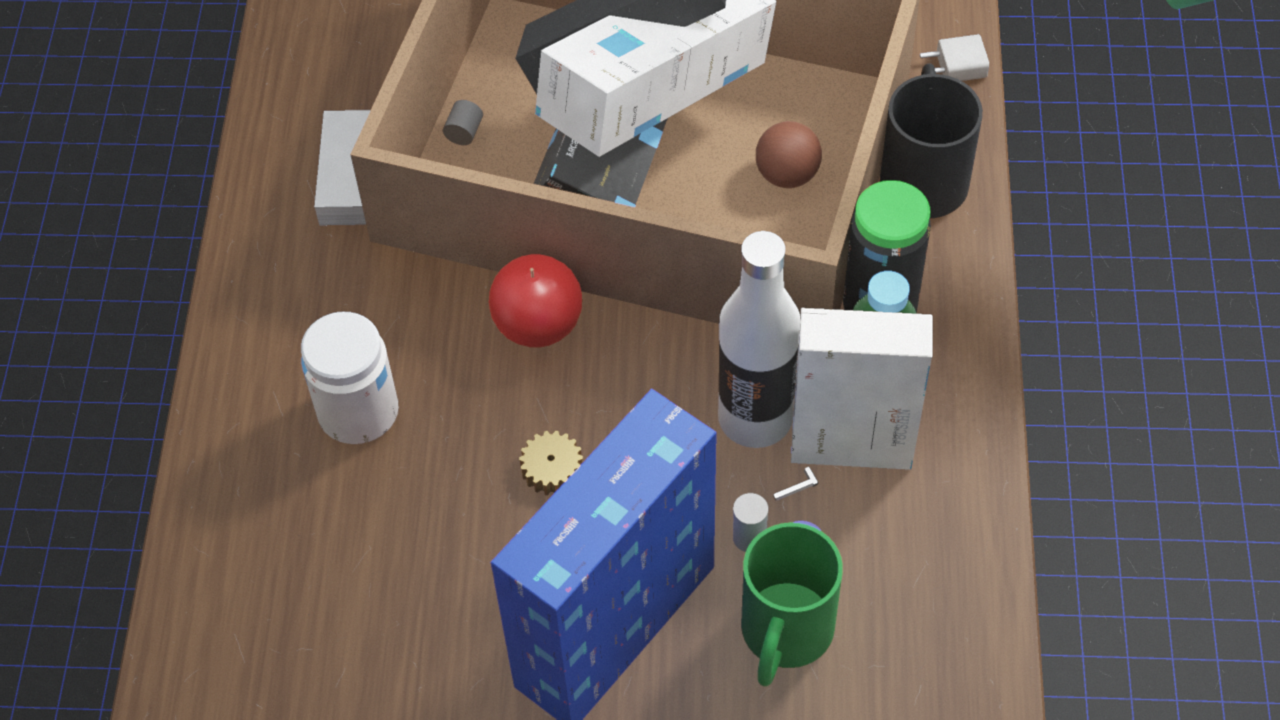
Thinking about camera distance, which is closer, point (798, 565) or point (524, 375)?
point (798, 565)

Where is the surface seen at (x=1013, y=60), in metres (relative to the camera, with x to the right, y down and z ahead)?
(0.511, -0.409, 2.823)

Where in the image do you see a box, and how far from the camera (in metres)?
[609, 558], 1.369 metres

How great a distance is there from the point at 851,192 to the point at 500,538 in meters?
0.385

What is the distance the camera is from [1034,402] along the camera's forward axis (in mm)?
2533

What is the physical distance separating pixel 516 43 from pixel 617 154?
0.743 feet

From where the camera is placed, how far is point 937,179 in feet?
5.603

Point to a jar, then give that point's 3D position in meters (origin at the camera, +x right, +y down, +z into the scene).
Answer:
[887,239], at (0.189, -0.092, 1.578)

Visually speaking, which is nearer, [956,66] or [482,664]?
[482,664]

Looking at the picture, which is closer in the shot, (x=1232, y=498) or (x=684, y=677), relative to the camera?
(x=684, y=677)

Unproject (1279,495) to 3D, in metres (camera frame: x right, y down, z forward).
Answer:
(0.761, 0.161, 2.457)

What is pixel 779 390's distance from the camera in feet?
5.161

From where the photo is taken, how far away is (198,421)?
5.459 ft

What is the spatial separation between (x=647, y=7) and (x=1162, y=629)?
1.091 meters

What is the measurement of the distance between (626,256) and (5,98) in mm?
1476

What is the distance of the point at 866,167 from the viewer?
1.636m

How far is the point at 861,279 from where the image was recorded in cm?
163.4

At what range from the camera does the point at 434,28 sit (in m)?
1.752

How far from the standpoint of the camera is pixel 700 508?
4.831 feet
